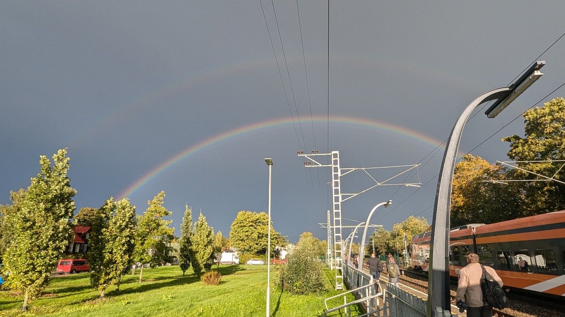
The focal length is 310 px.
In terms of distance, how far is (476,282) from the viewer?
5.57 meters

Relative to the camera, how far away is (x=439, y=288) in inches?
157

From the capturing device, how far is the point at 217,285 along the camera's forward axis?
24.1m

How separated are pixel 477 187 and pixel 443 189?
108 ft

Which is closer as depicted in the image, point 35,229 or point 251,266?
point 35,229

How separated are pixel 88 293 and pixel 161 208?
340 inches

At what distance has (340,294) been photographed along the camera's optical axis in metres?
7.09

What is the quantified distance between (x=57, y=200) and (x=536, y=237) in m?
22.1

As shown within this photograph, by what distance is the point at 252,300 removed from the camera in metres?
15.1

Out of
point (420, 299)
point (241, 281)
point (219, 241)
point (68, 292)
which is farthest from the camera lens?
point (219, 241)

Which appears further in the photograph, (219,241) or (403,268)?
(219,241)

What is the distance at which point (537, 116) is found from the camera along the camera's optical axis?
81.6 ft

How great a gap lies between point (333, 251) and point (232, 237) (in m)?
37.6

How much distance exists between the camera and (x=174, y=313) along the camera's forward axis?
1263 cm

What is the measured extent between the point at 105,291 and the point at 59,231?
7.74 m

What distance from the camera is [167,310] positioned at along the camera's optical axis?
1331 centimetres

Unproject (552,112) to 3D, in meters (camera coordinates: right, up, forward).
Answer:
(22.63, 3.83, 24.09)

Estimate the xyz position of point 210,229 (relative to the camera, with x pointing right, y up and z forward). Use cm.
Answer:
(-712, -728, 3131)

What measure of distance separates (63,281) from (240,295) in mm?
23166

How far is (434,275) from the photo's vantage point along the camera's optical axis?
158 inches

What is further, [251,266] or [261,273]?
[251,266]

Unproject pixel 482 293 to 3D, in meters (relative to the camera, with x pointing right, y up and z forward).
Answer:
(3.87, -2.61, 5.55)

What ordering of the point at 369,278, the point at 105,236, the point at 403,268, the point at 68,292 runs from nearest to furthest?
the point at 369,278 → the point at 105,236 → the point at 68,292 → the point at 403,268
